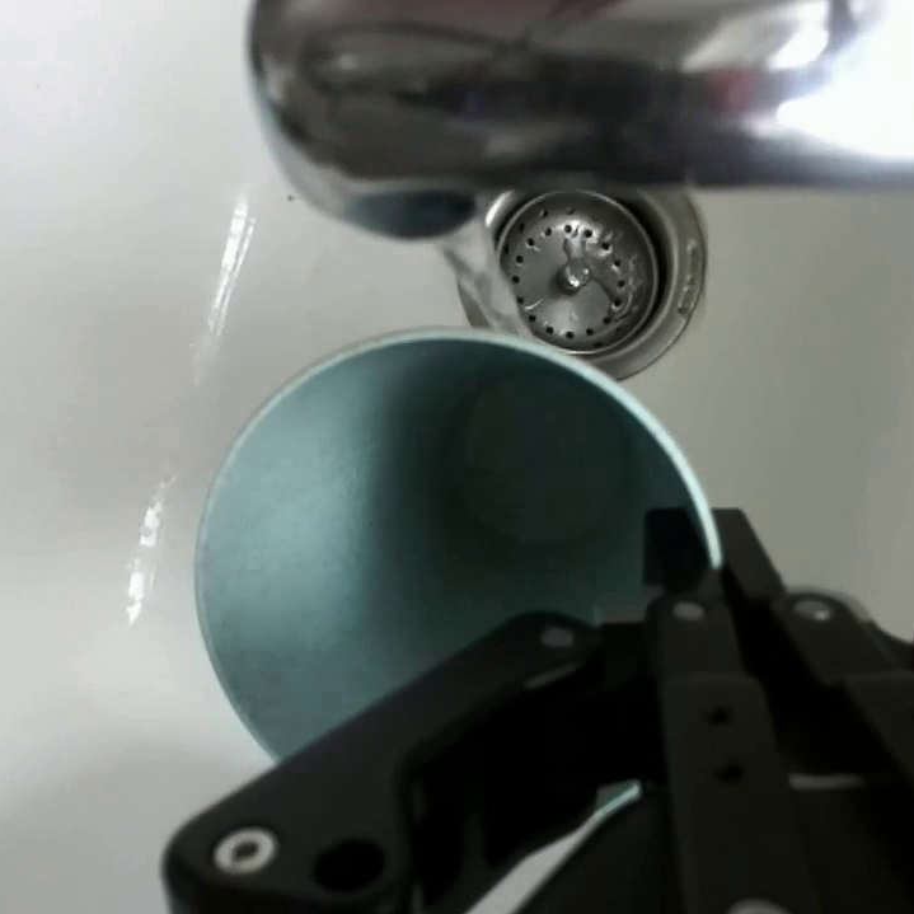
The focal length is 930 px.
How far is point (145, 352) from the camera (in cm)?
41.7
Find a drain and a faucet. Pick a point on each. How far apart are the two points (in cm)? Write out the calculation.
Drain: at (601, 252), depth ≈ 43.0 cm
Faucet: at (692, 99), depth ≈ 8.5 cm
Gap across the image ≈ 6.7 cm
Depth gap = 43.0 - 8.5 = 34.5 cm
Straight-line distance = √(gap across the image² + depth gap²) = √(6.7² + 34.5²) = 35.1 cm
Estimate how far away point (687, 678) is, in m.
0.105
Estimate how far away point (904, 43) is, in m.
0.084
